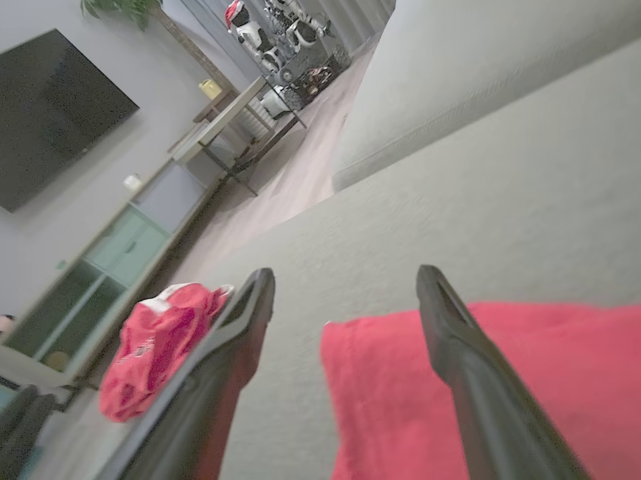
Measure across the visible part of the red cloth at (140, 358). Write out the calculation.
Real span ≈ 19.0 cm
Endpoints: (100, 410), (198, 284)
Span in the image = sqrt((198 - 100)^2 + (410 - 284)^2) = 160 px
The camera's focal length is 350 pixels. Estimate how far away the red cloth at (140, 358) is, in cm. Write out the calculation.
Distance from the camera = focal length * real span / span in the image = 350 * 19.0 / 160 = 41.6 cm
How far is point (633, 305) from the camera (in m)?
0.145
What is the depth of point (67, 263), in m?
1.851
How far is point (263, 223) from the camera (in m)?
1.795
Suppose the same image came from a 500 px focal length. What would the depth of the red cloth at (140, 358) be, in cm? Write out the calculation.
Distance from the camera = focal length * real span / span in the image = 500 * 19.0 / 160 = 59.4 cm
